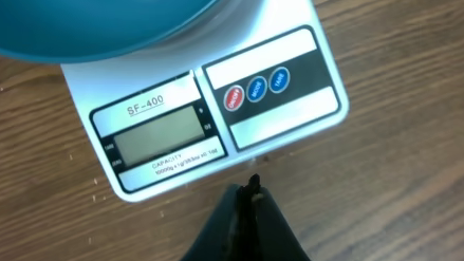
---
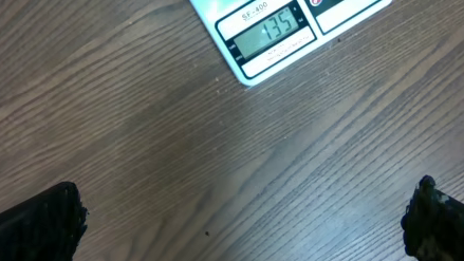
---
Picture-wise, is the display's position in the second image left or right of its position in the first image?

Right.

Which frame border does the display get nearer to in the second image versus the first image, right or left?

Right.

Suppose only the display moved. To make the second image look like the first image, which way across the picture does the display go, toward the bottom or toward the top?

Toward the bottom.

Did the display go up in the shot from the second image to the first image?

No.

